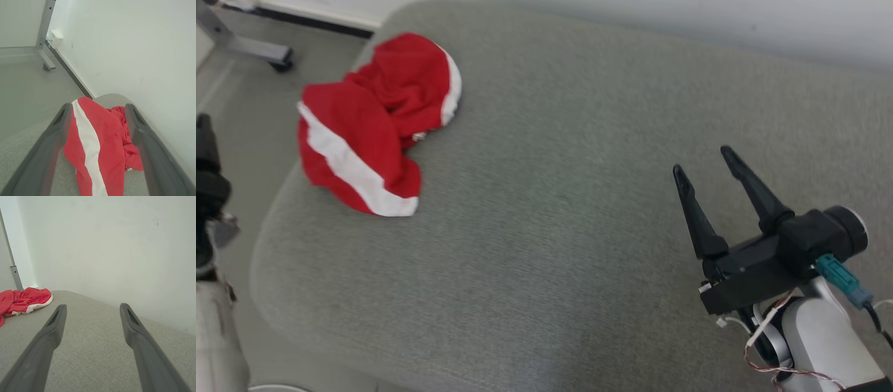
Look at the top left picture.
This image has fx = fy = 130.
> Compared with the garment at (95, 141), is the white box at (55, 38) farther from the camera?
Yes.
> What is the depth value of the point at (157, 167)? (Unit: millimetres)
60
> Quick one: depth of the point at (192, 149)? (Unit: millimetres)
554
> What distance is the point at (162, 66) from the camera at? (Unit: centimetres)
55.4
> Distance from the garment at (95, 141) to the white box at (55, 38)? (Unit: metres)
0.779
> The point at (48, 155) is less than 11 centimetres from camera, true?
Yes.
